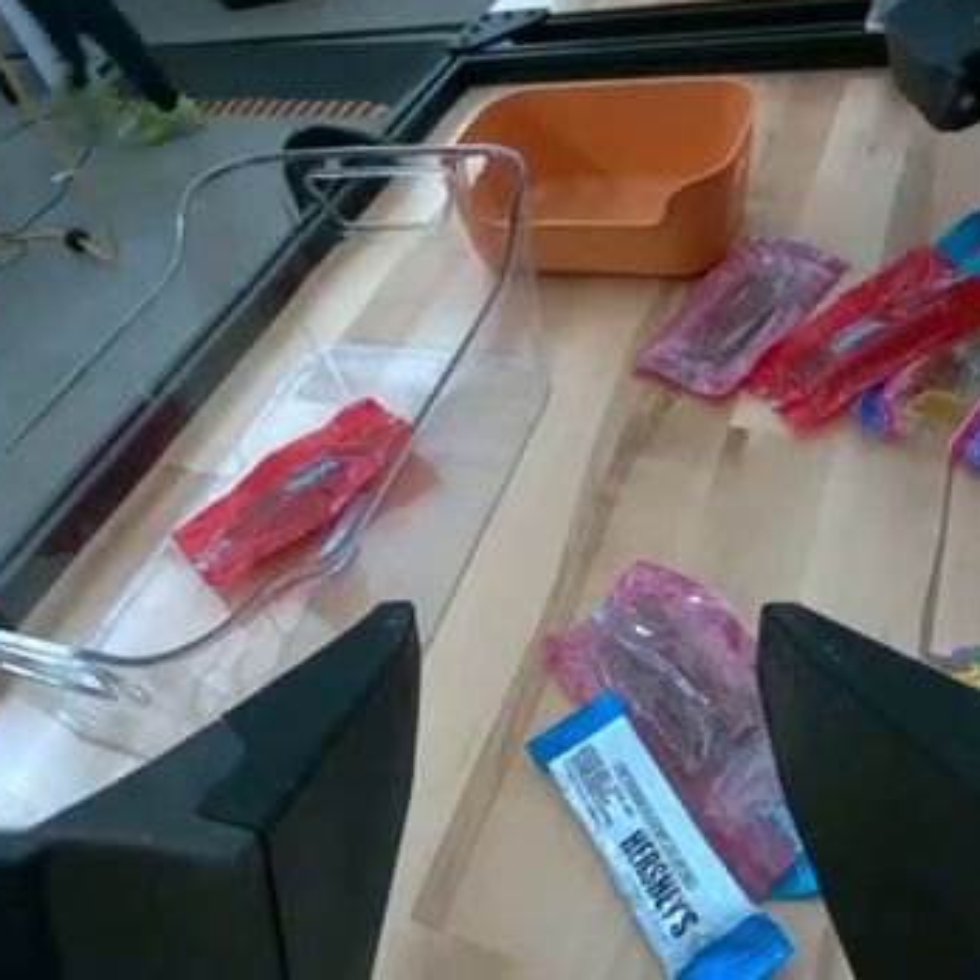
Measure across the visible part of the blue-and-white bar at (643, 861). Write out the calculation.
True size ~ 2.8 cm
Opposite edges: (615, 882), (696, 825)
Size in the image = sqrt((696 - 615)**2 + (882 - 825)**2) = 99 px
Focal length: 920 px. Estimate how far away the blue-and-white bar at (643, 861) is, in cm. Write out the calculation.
Depth = focal length * true size / size in the image = 920 * 2.8 / 99 = 26.0 cm
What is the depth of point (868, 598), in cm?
31.2
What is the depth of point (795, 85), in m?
0.568
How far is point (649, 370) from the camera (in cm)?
41.6
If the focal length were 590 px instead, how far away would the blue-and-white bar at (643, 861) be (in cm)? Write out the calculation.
Depth = focal length * true size / size in the image = 590 * 2.8 / 99 = 16.7 cm
